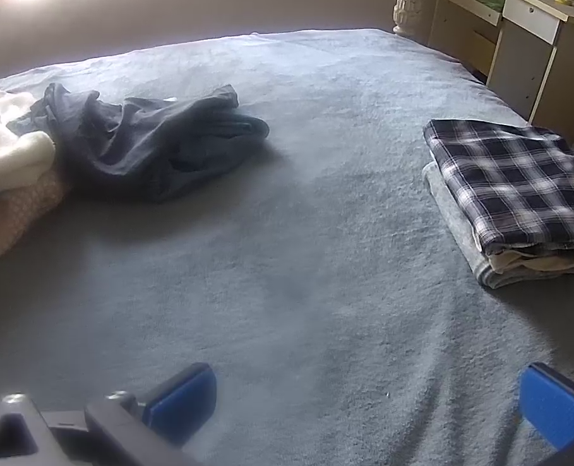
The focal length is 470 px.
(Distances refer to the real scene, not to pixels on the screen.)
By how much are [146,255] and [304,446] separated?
8.34 inches

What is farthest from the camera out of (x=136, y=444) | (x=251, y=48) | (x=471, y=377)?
(x=251, y=48)

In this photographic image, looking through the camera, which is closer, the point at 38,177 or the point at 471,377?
the point at 471,377

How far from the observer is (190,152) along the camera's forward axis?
45.8cm

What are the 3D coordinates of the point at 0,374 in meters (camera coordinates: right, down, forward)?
(-0.225, 0.101, 0.304)

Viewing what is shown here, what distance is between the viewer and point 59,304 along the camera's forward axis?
1.161 feet

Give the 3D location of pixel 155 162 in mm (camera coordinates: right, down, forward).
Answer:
(-128, -68, 442)

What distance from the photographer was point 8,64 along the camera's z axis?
5.036 ft

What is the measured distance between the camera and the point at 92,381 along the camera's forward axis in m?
0.301

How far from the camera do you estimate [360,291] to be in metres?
0.351

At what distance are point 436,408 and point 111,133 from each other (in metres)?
0.395

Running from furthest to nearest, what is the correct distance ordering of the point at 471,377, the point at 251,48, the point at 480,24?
the point at 480,24 > the point at 251,48 > the point at 471,377

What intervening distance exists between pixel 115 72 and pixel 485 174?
0.594m

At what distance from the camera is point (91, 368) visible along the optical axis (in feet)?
1.013

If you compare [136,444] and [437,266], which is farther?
[437,266]

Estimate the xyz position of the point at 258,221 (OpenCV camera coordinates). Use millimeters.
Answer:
(-25, -10, 416)

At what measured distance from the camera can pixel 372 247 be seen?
38.5cm

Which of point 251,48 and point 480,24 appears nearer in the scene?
point 251,48

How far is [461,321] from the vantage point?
32.2 centimetres

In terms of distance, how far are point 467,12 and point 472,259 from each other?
1068mm

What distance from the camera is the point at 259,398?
289 millimetres

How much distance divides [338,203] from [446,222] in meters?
0.099

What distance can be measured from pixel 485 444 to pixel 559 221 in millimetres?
175
